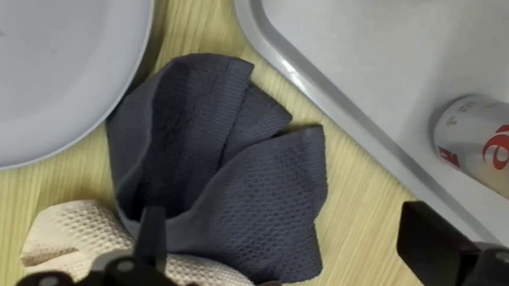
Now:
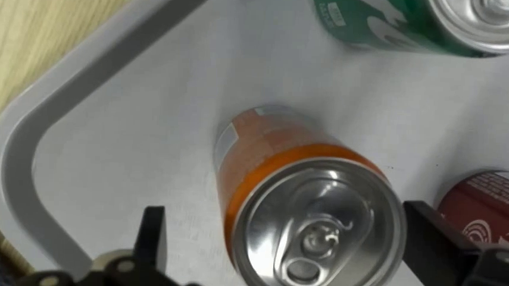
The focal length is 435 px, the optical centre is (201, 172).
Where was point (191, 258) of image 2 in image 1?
[387, 43]
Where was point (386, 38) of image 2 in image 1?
out of view
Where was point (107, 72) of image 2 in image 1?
out of view
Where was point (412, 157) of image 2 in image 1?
out of view
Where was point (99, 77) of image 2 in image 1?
out of view
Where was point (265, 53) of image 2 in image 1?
out of view
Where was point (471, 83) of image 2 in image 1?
out of view
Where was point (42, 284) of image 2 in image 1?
on the gripper
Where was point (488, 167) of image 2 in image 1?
out of view
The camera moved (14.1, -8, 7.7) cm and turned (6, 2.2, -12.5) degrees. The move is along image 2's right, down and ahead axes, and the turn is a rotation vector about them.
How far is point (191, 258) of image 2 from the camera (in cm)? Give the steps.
Same point in image 1: (387, 43)
Lens distortion: small
With the camera's turn undone = (387, 43) rotated by (-6, -2.2, 12.5) degrees = (382, 132)
Disparity in x = 382 - 191 = 191 px
Pixels from centre = 382 - 201 = 181 px
Depth = (focal length * move right - pixels from centre * move ahead) / disparity = (435 * 14.1 - 181 * 7.7) / 191 = (6133.5 - 1393.7) / 191 = 4739.8 / 191 = 24.8 cm
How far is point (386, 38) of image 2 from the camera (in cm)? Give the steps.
Same point in image 1: out of view, so can't triangulate
Depth by eye: about 15.4 cm
